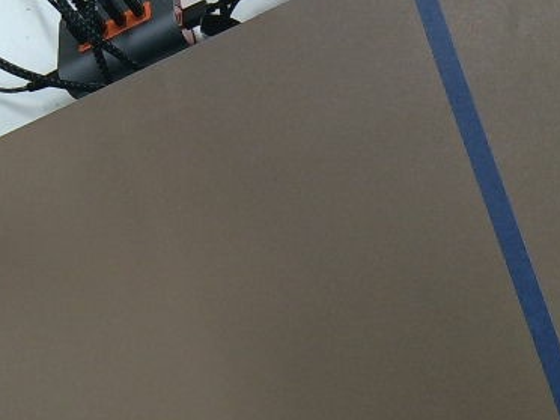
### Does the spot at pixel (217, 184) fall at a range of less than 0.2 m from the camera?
nope

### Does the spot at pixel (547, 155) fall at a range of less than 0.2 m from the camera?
nope

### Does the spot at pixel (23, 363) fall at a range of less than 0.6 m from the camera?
yep

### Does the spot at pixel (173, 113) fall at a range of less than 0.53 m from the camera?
yep

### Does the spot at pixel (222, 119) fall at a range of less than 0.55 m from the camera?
yep

